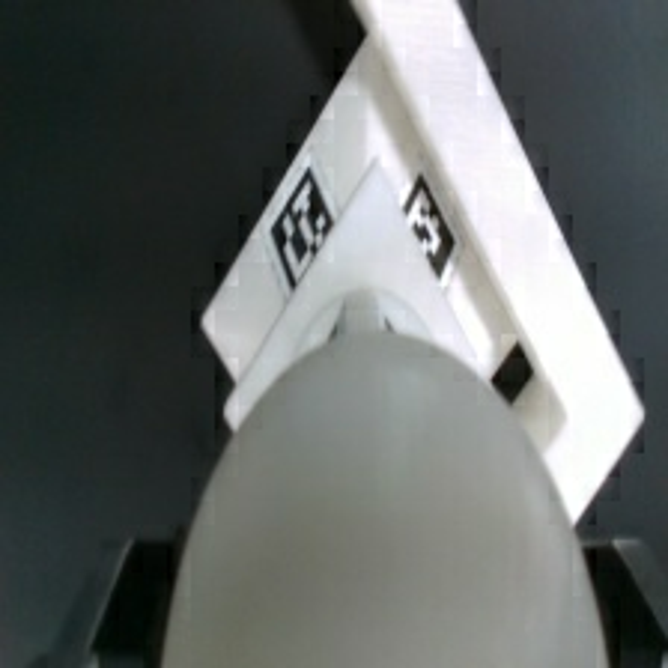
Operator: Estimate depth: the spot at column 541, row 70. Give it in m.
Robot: The spot at column 541, row 70 sits about 0.18m away.
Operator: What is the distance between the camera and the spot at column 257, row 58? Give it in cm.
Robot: It's 17cm away.
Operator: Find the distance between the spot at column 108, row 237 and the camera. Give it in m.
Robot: About 0.18m from the camera.
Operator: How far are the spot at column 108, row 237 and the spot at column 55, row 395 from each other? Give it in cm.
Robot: About 4cm, straight-line.
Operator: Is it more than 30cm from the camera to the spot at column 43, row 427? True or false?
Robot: false
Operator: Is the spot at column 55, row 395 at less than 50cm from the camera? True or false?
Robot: true
